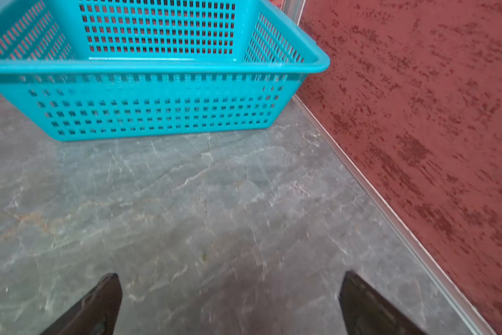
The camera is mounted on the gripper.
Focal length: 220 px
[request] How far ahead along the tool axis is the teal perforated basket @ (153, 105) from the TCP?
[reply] 6.9 inches
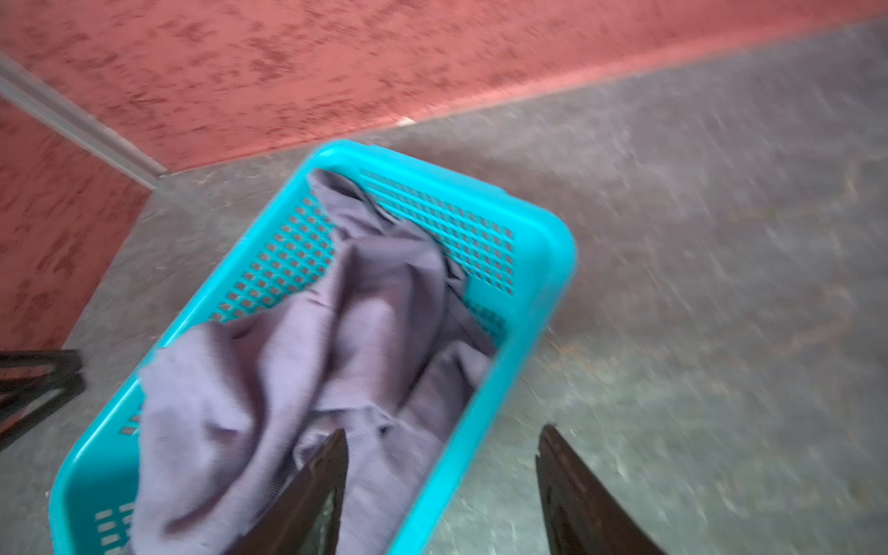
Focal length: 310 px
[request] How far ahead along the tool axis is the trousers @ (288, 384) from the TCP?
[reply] 3.4 inches
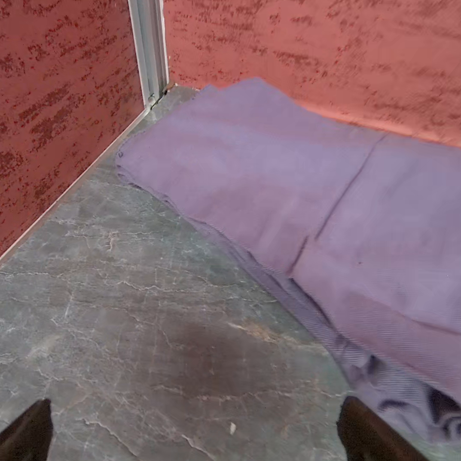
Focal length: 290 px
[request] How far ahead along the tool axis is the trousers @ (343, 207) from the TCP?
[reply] 8.4 inches
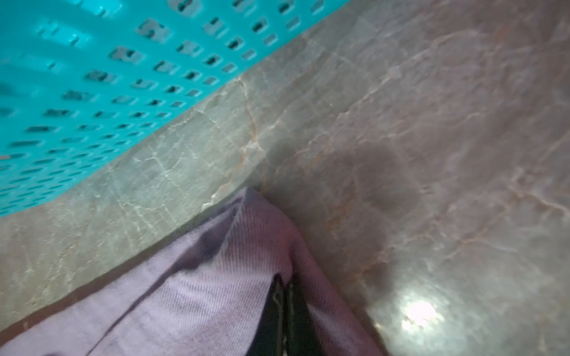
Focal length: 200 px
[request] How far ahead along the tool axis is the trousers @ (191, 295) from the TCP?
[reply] 0.7 inches
